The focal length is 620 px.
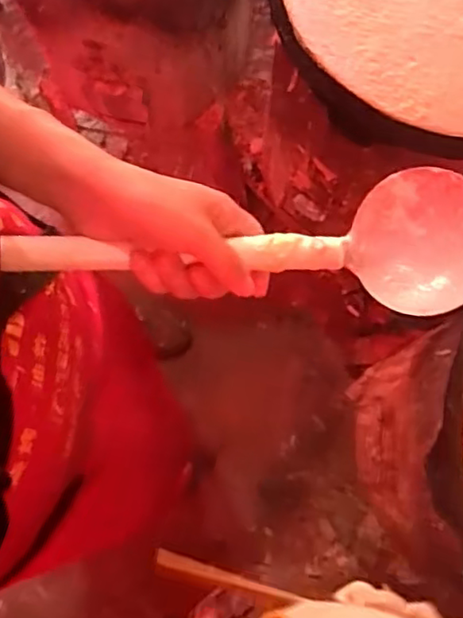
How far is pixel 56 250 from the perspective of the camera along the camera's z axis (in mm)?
367

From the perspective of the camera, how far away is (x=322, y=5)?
0.578 m

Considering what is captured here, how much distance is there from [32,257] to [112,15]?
1.705 feet

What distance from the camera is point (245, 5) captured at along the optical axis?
2.946ft

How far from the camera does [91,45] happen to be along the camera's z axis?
0.813 metres

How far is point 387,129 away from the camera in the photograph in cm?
58.1

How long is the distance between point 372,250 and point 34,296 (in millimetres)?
233

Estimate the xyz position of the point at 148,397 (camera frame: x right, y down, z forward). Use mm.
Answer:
(-99, 100, 782)

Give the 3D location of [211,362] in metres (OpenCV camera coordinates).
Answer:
(-0.041, 0.101, 1.332)

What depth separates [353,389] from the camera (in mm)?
1040

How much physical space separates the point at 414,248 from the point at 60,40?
623 millimetres

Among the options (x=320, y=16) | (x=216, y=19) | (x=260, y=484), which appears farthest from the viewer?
(x=260, y=484)

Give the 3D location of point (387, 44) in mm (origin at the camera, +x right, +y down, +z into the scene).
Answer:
(152, -255, 567)

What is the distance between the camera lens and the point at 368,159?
2.216 ft

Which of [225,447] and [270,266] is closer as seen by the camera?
[270,266]

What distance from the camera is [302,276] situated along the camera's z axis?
4.600ft

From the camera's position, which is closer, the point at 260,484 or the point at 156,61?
the point at 156,61

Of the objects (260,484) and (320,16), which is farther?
(260,484)

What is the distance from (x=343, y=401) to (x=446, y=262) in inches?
35.96

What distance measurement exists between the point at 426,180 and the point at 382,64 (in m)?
0.213

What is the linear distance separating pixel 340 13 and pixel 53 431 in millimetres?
452

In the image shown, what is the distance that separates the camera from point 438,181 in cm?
40.6

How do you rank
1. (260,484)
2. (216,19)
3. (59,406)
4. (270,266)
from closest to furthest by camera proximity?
(270,266) < (59,406) < (216,19) < (260,484)
